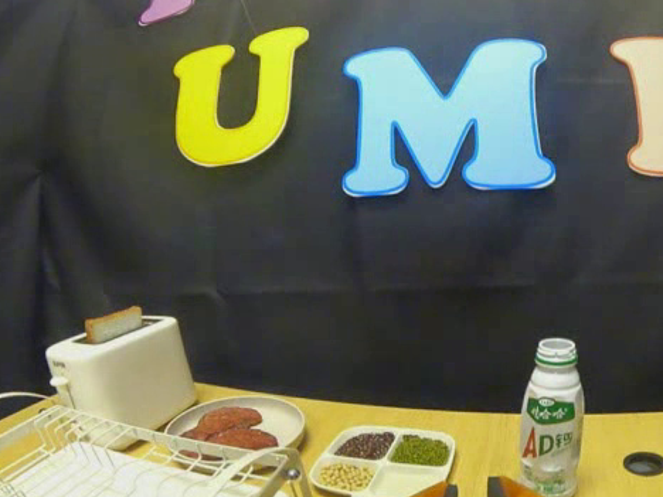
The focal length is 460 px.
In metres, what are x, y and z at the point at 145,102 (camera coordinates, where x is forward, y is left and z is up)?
(0.949, 0.445, 0.377)

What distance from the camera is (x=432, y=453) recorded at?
486 mm

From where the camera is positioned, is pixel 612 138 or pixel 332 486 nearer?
pixel 332 486

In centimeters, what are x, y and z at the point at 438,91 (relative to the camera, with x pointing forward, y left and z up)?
(71.9, -15.8, 30.3)

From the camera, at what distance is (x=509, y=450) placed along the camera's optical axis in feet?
1.60

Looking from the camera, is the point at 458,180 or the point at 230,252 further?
the point at 230,252

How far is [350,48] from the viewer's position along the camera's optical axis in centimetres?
77.4

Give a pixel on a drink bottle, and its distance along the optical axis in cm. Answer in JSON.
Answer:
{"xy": [554, 424], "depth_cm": 34.2}

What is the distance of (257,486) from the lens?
44.2cm

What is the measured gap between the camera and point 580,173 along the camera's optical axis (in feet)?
2.10

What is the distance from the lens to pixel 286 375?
843 millimetres

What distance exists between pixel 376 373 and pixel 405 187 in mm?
364

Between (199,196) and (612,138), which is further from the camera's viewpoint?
(199,196)

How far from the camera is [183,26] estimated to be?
0.92 meters

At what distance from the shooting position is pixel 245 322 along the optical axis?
868mm

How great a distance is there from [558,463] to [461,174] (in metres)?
0.52

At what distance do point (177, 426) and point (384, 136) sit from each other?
603mm

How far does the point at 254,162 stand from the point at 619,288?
682 millimetres
